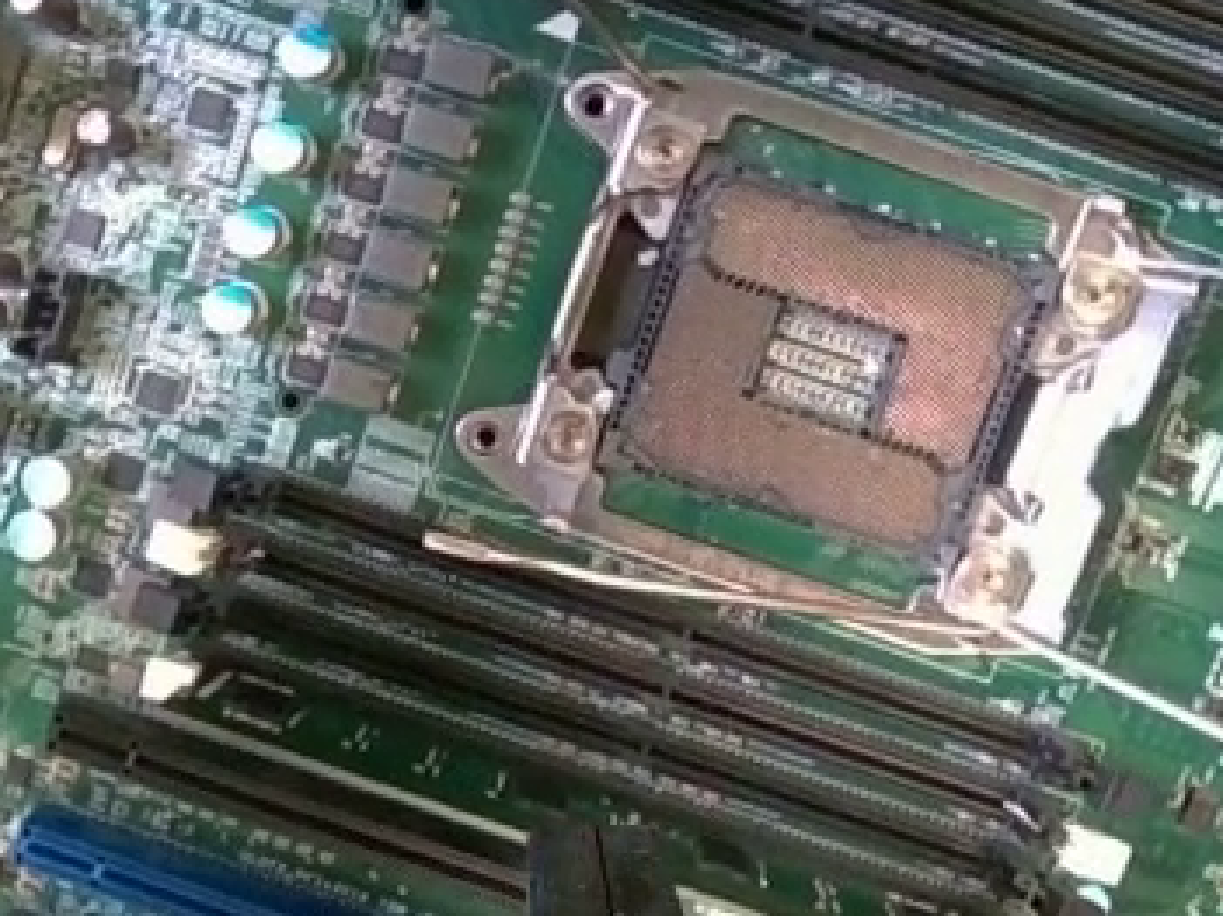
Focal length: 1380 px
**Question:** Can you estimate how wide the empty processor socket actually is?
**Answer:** around 58 millimetres

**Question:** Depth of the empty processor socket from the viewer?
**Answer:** around 217 millimetres

